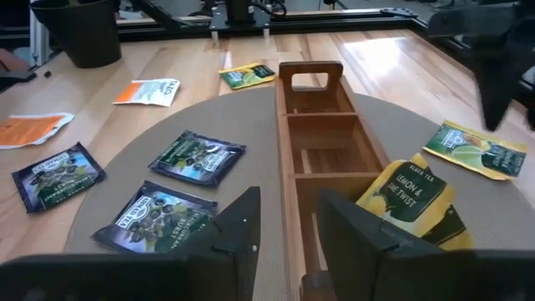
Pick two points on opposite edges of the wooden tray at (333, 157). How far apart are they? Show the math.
Real size: about 6.5 cm
Edges: (281, 181), (377, 175)
Size in the image = sqrt((377 - 281)^2 + (181 - 175)^2) = 96 px
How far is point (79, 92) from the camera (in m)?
0.397
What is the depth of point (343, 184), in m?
0.187
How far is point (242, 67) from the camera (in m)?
0.438
